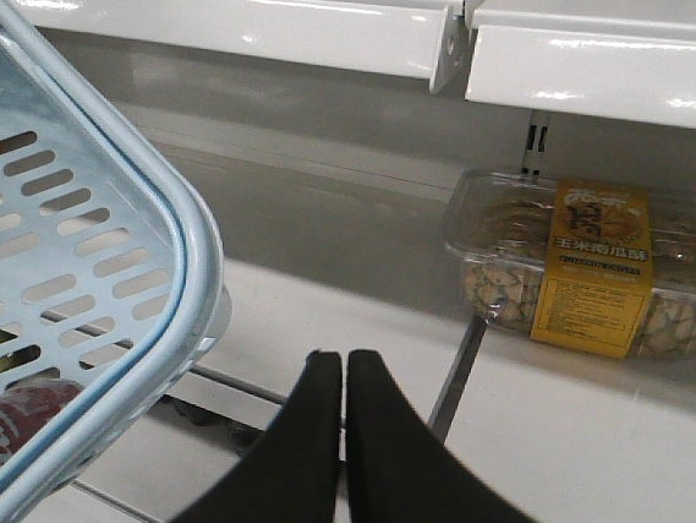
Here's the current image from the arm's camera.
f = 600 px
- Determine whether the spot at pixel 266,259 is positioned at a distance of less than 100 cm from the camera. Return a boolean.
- true
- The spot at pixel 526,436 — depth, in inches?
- about 17.1 in
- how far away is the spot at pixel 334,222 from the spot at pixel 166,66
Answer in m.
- about 0.316 m
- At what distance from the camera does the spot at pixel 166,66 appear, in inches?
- about 30.5 in
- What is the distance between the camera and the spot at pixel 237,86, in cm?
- about 74.5 cm
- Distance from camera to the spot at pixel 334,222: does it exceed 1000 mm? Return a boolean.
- false
